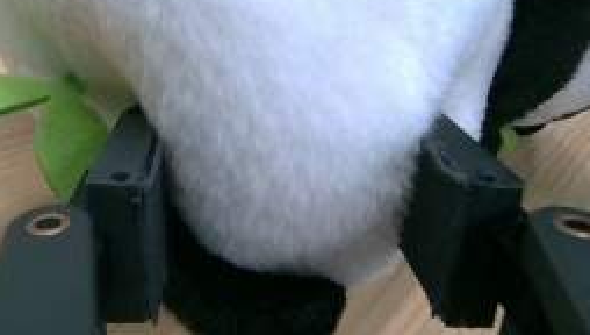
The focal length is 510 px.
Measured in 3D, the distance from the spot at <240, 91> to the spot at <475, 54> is 4.8 cm.
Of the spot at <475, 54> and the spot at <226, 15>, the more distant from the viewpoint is the spot at <475, 54>.
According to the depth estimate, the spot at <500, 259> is 6.9 cm from the camera.
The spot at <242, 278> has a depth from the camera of 8.7 cm.
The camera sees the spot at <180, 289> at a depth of 8.5 cm.
